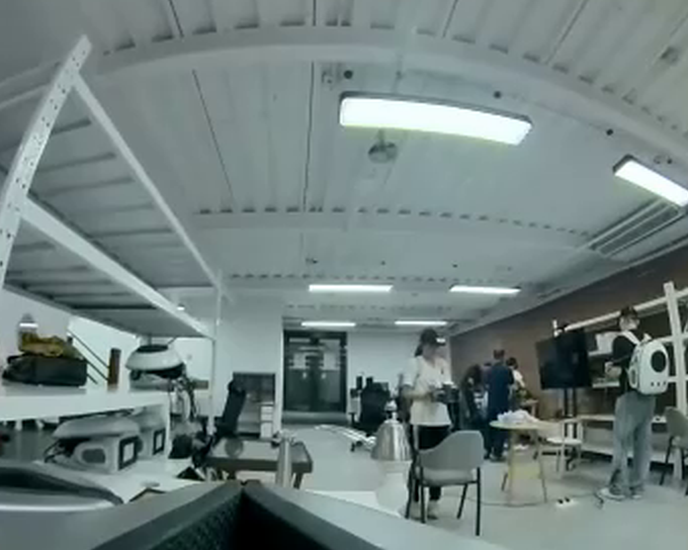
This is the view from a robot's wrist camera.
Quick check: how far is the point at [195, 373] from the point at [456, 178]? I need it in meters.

4.71

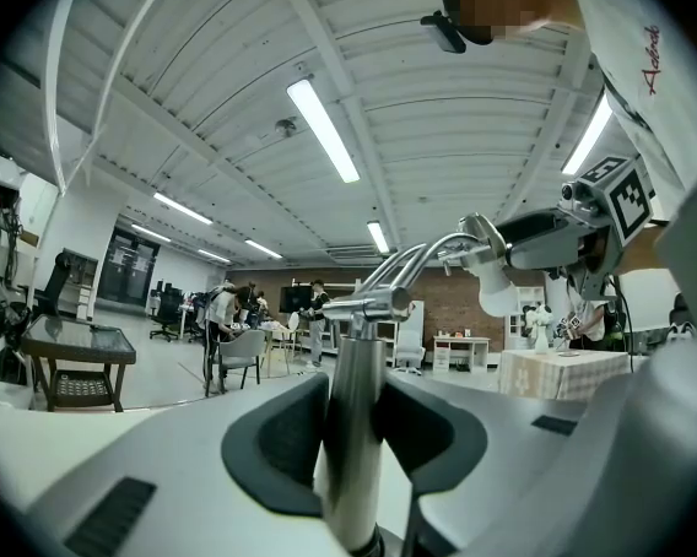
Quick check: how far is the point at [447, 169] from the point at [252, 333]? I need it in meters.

2.94

